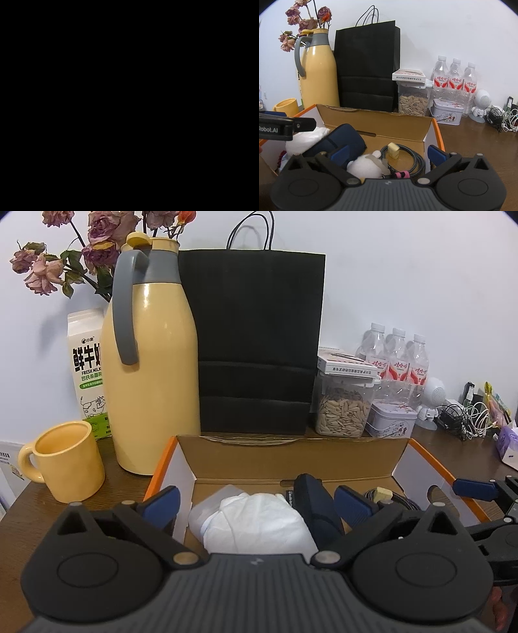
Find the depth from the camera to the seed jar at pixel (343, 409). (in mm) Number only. 418
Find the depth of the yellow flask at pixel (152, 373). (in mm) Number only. 252
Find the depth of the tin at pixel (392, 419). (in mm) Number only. 425
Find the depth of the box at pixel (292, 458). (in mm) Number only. 298
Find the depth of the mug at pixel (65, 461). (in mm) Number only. 214
